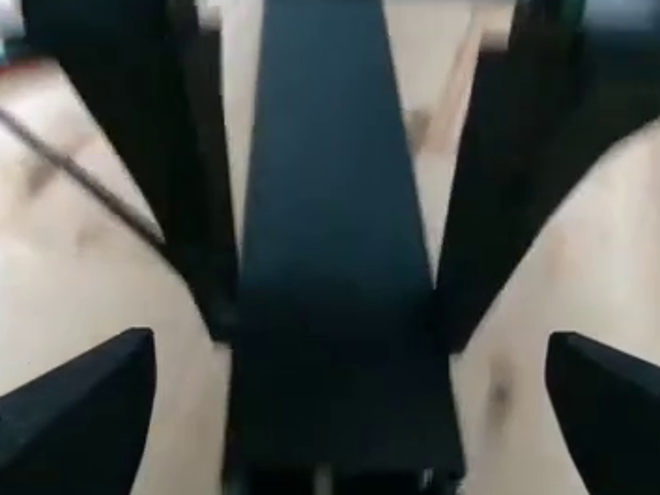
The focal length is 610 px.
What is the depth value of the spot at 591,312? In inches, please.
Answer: 8.6 inches
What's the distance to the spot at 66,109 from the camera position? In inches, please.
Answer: 10.4 inches
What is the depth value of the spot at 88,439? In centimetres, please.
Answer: 7.6 centimetres
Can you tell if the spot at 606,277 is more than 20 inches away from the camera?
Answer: No
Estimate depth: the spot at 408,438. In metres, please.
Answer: 0.121 metres
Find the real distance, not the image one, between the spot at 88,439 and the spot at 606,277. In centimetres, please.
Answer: 20.5 centimetres
